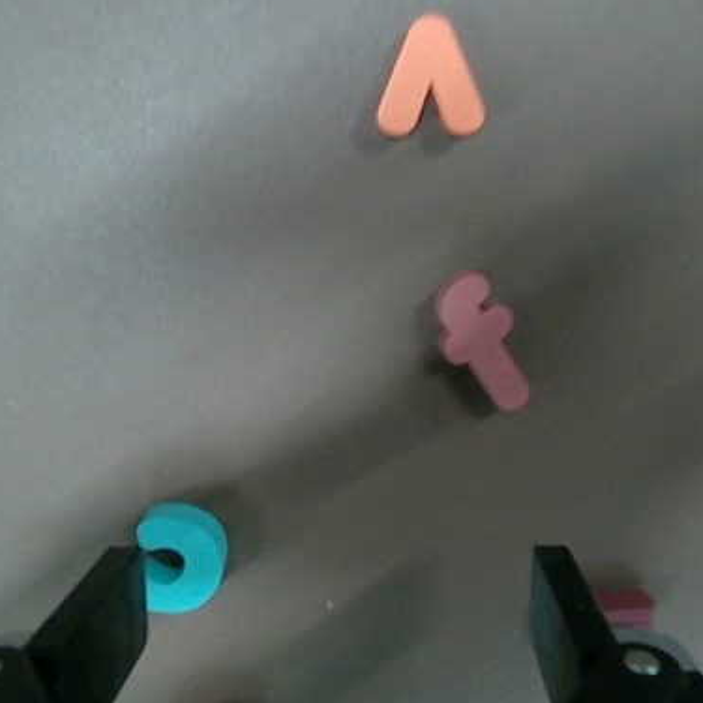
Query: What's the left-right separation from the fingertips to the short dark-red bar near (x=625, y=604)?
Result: right 71 mm
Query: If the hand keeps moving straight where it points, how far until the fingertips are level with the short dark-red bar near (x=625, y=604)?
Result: around 16 mm
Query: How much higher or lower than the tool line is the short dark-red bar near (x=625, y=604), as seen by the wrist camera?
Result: down 18 mm
